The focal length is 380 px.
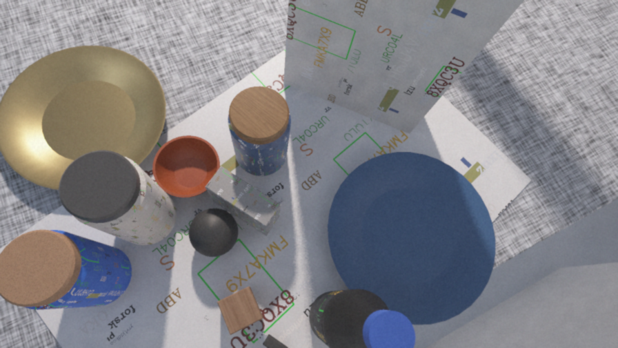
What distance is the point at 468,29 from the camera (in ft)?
1.124

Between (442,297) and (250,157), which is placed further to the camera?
(442,297)

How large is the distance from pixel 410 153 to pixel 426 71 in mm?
131

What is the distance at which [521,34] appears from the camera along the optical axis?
62.3 cm

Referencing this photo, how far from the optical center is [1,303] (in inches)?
16.92

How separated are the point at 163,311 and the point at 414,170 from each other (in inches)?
14.21

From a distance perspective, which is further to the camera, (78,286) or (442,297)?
(442,297)

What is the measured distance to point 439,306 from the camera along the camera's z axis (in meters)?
0.460

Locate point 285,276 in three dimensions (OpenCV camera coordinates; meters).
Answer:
(-0.029, 0.126, 0.467)

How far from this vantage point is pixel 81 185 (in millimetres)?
329

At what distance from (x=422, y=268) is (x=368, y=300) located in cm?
19.7

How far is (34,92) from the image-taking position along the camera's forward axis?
49.5 centimetres

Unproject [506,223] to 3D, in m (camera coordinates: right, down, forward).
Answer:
(0.270, 0.068, 0.519)

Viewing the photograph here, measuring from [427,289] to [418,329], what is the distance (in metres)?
1.022

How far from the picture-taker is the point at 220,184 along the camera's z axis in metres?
0.424

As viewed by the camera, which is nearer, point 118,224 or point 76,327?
point 118,224

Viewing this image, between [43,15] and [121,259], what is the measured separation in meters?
0.387

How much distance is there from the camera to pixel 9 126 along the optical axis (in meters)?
0.473

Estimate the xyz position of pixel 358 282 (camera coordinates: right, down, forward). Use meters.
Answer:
(0.060, 0.130, 0.458)

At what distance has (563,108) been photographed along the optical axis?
58.6cm

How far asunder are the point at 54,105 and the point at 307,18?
13.99 inches
